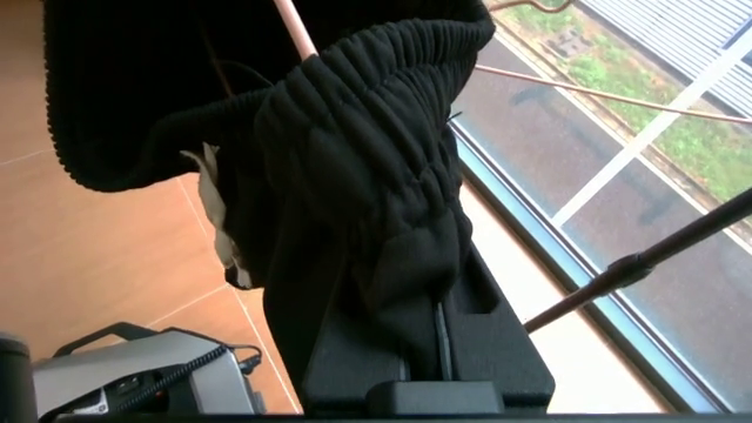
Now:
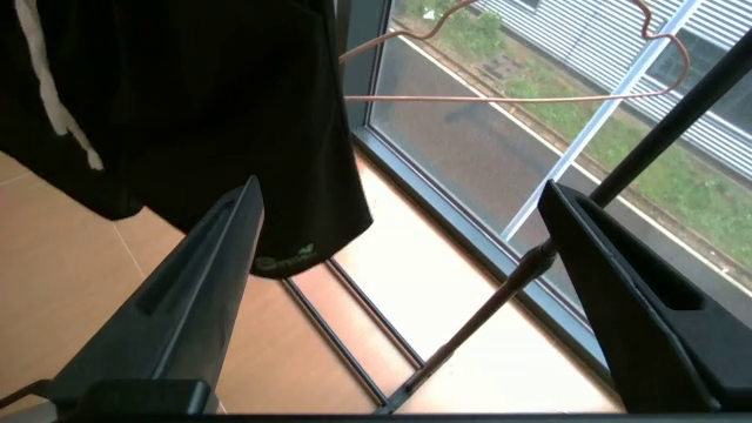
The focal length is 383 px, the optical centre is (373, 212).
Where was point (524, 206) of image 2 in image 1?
[580, 192]
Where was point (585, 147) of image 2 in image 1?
[654, 139]
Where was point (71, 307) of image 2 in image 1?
[136, 259]
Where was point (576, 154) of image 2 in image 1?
[642, 146]
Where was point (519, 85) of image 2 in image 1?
[585, 64]
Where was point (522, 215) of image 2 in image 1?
[572, 200]
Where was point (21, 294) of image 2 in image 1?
[94, 244]
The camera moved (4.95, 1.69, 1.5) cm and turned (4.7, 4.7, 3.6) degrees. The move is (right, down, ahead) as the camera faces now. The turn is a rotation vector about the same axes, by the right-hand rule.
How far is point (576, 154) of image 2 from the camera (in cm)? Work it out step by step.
In image 1: (642, 146)
Lens distortion: small
Without the rotation = (642, 146) rotated by (-4.7, -4.7, -3.6) degrees = (591, 166)
Disparity in x = 591 - 576 = 15 px
Pixels from centre = 591 - 373 = 218 px
Depth = (focal length * move right - pixels from centre * move ahead) / disparity = (383 * 4.95 - 218 * 1.5) / 15 = (1895.85 - 327) / 15 = 1568.85 / 15 = 104.6 cm
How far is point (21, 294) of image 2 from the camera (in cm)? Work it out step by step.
In image 1: (94, 244)
Lens distortion: small
Without the rotation = (94, 244) rotated by (-4.7, -4.7, -3.6) degrees = (43, 299)
Disparity in x = 43 - 21 = 22 px
Pixels from centre = 43 - 373 = -330 px
Depth = (focal length * move right - pixels from centre * move ahead) / disparity = (383 * 4.95 - (-330) * 1.5) / 22 = (1895.85 - (-495)) / 22 = 2390.85 / 22 = 108.7 cm
